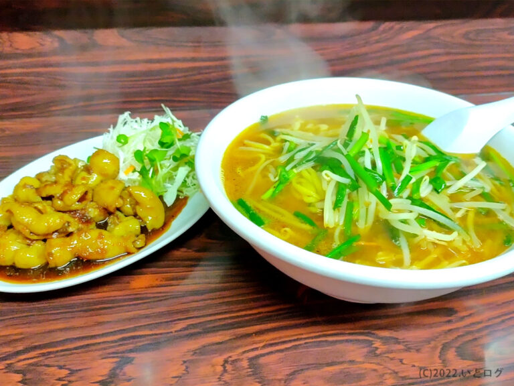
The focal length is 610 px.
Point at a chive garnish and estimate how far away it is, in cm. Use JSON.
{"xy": [344, 248], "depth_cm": 31.6}
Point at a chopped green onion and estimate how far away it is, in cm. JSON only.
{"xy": [368, 181], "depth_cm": 33.4}
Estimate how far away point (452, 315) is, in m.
0.347
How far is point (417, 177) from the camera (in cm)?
35.3
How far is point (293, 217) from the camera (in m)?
0.337
